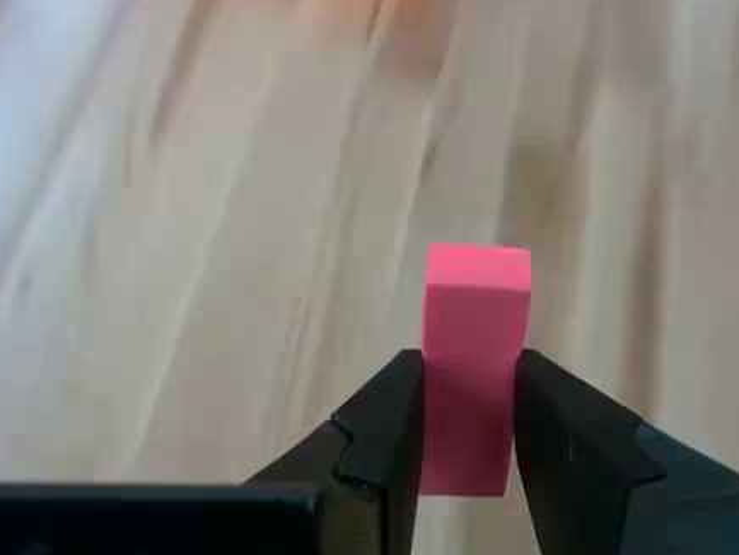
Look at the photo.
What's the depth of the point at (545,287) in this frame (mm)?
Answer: Its depth is about 273 mm.
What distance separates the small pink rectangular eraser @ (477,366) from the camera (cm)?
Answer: I'd estimate 9.7 cm.
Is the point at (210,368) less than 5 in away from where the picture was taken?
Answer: no
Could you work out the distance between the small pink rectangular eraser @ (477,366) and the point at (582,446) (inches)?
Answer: My estimate is 1.2 in.
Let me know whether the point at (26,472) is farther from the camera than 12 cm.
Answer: yes
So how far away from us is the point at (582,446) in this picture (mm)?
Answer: Depth: 68 mm.
